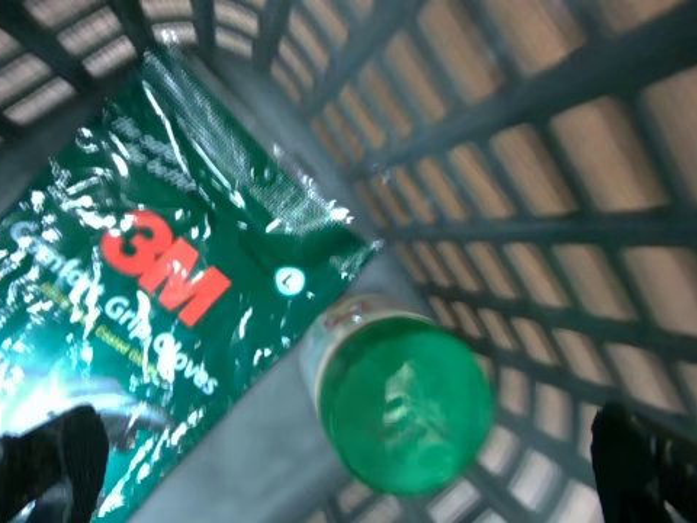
Please report the distance between the fingertips and the green-capped bottle at (394, 372). Answer in centimetres. No need to be exact. Tell me briefly. The gap from the gripper tips to the green-capped bottle at (394, 372) is around 7 centimeters.
Distance, please: fingertips to the green packet at (151, 276). Answer in centimetres. No need to be exact. Tell me briefly. The gap from the gripper tips to the green packet at (151, 276) is around 16 centimeters.
